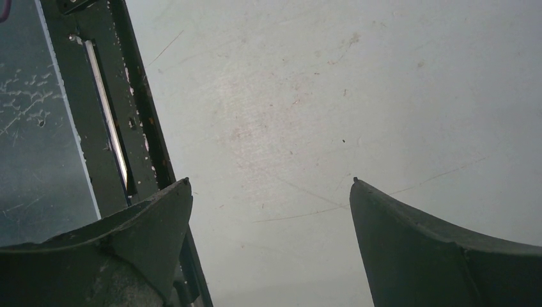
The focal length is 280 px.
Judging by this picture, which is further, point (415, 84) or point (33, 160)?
point (33, 160)

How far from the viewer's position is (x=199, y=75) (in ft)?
1.15

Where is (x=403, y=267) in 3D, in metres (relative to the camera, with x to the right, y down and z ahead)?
(0.042, 0.037, 0.088)

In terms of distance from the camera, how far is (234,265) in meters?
0.37

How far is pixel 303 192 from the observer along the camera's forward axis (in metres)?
0.33

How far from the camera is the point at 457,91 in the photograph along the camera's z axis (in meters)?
0.27

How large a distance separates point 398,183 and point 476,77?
12.6cm

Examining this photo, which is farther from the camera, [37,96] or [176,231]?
[37,96]

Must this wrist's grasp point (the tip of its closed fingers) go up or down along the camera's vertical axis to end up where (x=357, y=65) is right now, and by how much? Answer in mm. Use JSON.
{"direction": "up", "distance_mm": 110}

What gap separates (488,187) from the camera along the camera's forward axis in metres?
0.27

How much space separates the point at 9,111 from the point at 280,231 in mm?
493

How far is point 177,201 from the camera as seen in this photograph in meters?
0.12

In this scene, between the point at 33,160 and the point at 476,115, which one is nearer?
the point at 476,115

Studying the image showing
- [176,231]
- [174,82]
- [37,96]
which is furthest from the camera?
[37,96]

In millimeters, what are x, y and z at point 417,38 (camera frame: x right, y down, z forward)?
(143, -115, 272)

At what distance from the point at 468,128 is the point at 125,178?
43.1 centimetres

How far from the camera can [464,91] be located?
265 mm

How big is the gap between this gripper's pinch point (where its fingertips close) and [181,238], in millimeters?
52

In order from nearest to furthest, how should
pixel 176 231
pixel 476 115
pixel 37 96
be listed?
pixel 176 231 < pixel 476 115 < pixel 37 96

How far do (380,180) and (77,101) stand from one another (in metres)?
0.44

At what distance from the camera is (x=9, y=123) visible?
0.46 metres

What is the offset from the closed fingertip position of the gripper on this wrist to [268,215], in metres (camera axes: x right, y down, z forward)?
(-0.004, 0.060, 0.193)

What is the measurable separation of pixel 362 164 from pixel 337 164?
0.090 feet

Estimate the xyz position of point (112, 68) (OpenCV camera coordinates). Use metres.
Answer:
(-0.227, -0.120, 0.386)

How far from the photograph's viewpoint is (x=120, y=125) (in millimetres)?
394

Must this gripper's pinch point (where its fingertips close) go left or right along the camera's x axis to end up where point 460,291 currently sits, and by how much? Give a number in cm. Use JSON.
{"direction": "right", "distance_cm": 4.4}

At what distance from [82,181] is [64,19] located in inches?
9.46
